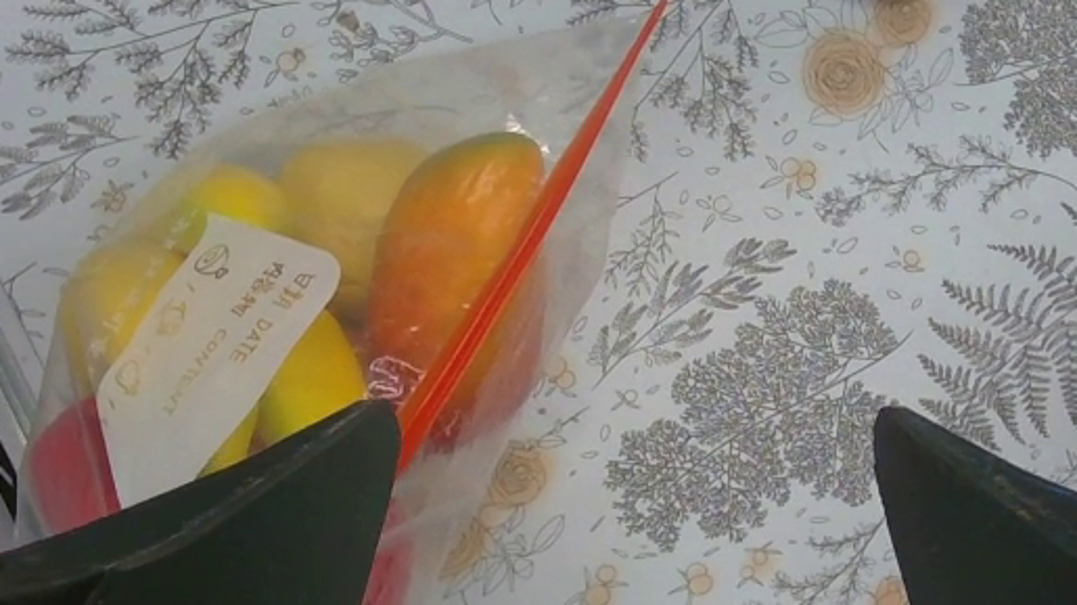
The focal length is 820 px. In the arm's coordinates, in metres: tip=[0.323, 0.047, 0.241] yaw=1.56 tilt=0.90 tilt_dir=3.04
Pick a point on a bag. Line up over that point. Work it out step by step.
Bag: pixel (390, 237)
Spot straight below the gripper: (585, 372)
Gap right in the image: about -0.066 m
Gap up in the image: about 0.047 m
Image right, in the arm's axes = (cos(yaw), sin(yaw)) = (cos(1.56), sin(1.56)) = (0.011, 1.000)
Image up, in the arm's axes = (-sin(yaw), cos(yaw)) = (-1.000, 0.011)
Move = gap right * image right + gap up * image up = -0.066 * (0.011, 1.000) + 0.047 * (-1.000, 0.011) = (-0.048, -0.065) m
Goal = tip + move = (0.323, 0.047) + (-0.048, -0.065) = (0.275, -0.018) m
Length of the move = sqrt((-0.048)^2 + (-0.065)^2) = 0.081 m
Lined up before the move (within 0.02 m)? 0.081 >= 0.02, so no
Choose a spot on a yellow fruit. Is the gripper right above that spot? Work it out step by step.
Yellow fruit: pixel (337, 185)
Spot straight below the gripper: (585, 372)
Gap right in the image: about -0.091 m
Gap up in the image: about 0.070 m
Image right, in the arm's axes = (cos(yaw), sin(yaw)) = (cos(1.56), sin(1.56)) = (0.011, 1.000)
Image up, in the arm's axes = (-sin(yaw), cos(yaw)) = (-1.000, 0.011)
Move = gap right * image right + gap up * image up = -0.091 * (0.011, 1.000) + 0.070 * (-1.000, 0.011) = (-0.071, -0.090) m
Goal = tip + move = (0.323, 0.047) + (-0.071, -0.090) = (0.252, -0.043) m
Length of the move = sqrt((-0.071)^2 + (-0.090)^2) = 0.115 m
Lined up (within 0.02 m)? 0.115 >= 0.02, so no
